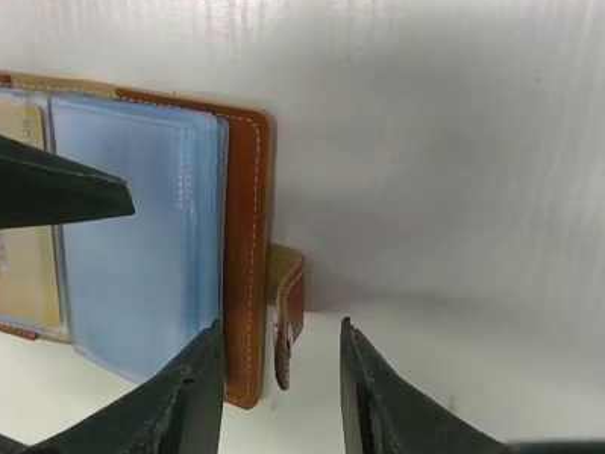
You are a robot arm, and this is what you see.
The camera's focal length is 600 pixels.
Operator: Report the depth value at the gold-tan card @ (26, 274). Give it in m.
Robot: 0.223 metres.
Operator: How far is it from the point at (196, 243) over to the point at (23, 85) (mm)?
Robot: 88 millimetres.
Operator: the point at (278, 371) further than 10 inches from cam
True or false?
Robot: False.
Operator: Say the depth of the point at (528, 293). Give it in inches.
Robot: 6.2 inches.
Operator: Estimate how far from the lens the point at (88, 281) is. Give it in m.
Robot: 0.210 metres.
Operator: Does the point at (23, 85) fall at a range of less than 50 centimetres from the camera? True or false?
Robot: True.
